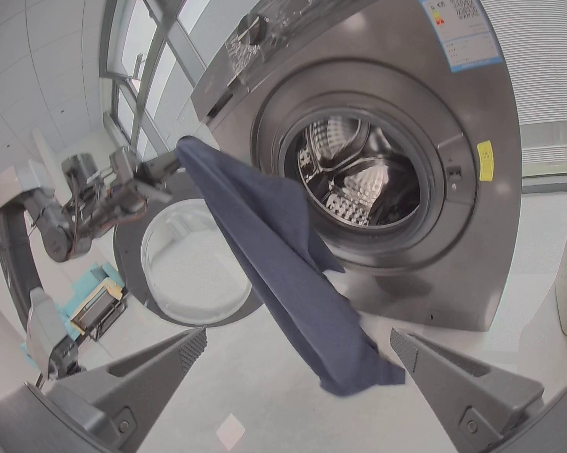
What depth does the camera see the spot at (281, 137) at? Answer in meters. Leave out the unit.
Answer:
0.371
When you look at this photo, can you tell me which of the two, the spot at (409, 292) or the spot at (376, 286), is positioned farther away from the camera that took it?
Answer:
spot at (376, 286)
What is the distance between the spot at (162, 246) and the spot at (404, 110), measured point to point? Answer in meters. Leave out the unit.
Answer:
0.531
Distance from the spot at (376, 286) to the spot at (192, 318)? Answer in meters. Leave out the unit.
Answer:
0.471
Camera-wise, the spot at (404, 110) or the spot at (192, 318), which is closer?
Answer:
spot at (404, 110)
What's the range from the camera to the spot at (199, 250)? Answer in meters. Leave out the unit.
Answer:
0.453
Find the depth of the spot at (162, 246). Answer in meters. Leave out the unit.
Answer:
0.422
